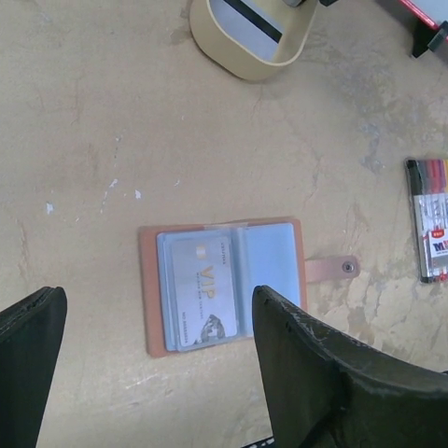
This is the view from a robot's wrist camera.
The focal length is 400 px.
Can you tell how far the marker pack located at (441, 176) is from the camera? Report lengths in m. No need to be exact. roughly 0.46 m
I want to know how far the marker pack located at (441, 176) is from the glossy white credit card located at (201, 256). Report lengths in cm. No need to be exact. roughly 32 cm
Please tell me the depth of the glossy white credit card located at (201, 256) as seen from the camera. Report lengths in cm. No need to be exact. roughly 34 cm
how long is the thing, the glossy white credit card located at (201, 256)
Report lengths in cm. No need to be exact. roughly 9 cm
